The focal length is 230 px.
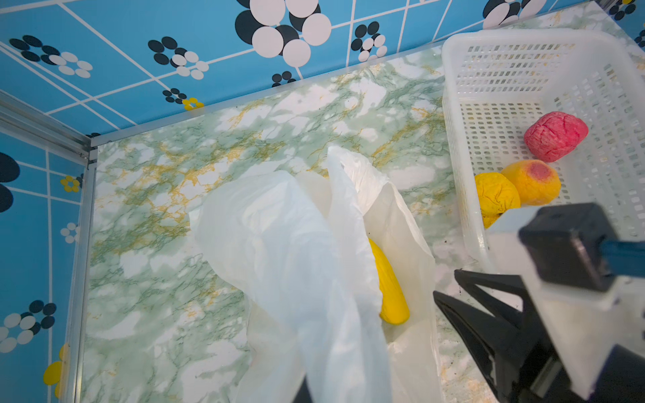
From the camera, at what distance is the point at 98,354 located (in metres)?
0.33

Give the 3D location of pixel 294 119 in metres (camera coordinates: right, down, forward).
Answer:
(-0.080, -0.122, 0.436)

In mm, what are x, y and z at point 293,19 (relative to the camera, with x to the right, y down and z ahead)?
(-75, -269, 387)

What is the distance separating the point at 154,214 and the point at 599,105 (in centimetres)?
73.4

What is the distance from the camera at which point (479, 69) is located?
0.39 m

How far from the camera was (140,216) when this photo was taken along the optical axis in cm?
38.7

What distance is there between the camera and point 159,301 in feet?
1.12

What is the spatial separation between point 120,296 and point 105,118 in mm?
318

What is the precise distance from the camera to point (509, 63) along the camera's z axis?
380mm

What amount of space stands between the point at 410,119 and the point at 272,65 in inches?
11.32

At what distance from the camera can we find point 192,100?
461 millimetres

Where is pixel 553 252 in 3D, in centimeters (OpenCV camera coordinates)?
(10.3, 3.0, 10.7)

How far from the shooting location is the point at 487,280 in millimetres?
200

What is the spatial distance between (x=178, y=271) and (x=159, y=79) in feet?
1.04

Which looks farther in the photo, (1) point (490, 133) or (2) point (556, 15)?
(2) point (556, 15)

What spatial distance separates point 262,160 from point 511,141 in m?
0.44

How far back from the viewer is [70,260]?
0.41 metres

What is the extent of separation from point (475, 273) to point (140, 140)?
1.901 feet

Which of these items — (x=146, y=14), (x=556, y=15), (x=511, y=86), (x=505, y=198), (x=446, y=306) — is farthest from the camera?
(x=556, y=15)

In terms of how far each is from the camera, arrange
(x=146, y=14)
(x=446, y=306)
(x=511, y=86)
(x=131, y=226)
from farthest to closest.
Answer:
(x=511, y=86) > (x=131, y=226) > (x=146, y=14) > (x=446, y=306)

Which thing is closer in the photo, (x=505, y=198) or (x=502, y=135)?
(x=505, y=198)

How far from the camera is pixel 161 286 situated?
0.35 meters

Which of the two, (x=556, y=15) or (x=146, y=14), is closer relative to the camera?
(x=146, y=14)
